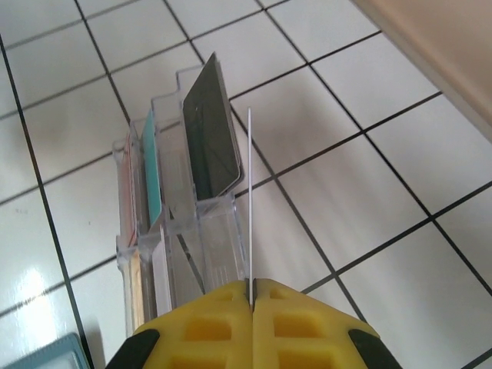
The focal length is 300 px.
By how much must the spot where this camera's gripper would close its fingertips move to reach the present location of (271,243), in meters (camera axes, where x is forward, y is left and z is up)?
(0.165, -0.019, -0.013)

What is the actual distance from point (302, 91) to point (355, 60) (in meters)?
0.07

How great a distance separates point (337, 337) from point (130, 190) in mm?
202

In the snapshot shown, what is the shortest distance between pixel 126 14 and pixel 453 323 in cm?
46.4

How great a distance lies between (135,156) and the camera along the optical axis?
0.24m

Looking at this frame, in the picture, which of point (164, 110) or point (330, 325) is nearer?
point (330, 325)

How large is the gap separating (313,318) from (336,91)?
0.950 feet

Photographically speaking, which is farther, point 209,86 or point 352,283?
point 352,283

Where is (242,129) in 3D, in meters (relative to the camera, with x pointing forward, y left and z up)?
(0.302, 0.003, 0.058)

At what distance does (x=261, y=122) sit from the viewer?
304 millimetres

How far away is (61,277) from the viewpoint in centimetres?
25.4

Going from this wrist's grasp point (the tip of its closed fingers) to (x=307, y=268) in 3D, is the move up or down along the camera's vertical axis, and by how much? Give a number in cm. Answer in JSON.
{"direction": "down", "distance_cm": 3.1}

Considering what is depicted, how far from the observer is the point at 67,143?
30.5 cm

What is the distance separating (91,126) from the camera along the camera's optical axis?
0.31m

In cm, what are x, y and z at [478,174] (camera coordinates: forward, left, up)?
(27.3, -21.2, 1.2)

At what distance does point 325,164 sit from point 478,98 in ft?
0.56

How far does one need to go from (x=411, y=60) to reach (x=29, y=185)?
41.2 centimetres

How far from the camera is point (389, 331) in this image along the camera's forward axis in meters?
0.23

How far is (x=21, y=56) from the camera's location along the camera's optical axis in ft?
1.16

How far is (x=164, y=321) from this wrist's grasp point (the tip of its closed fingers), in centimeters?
3.3

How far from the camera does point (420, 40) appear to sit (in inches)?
12.96

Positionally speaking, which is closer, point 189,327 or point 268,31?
point 189,327

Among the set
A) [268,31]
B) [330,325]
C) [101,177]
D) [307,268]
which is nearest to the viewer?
[330,325]

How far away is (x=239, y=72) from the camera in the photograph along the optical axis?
0.33 m

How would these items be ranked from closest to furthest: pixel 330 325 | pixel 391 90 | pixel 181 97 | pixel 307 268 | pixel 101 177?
pixel 330 325 < pixel 181 97 < pixel 307 268 < pixel 101 177 < pixel 391 90

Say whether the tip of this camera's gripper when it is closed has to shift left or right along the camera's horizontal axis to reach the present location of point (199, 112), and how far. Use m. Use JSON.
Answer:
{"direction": "left", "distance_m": 0.033}

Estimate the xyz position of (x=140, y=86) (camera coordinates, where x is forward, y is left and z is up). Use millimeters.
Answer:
(328, 115, 110)
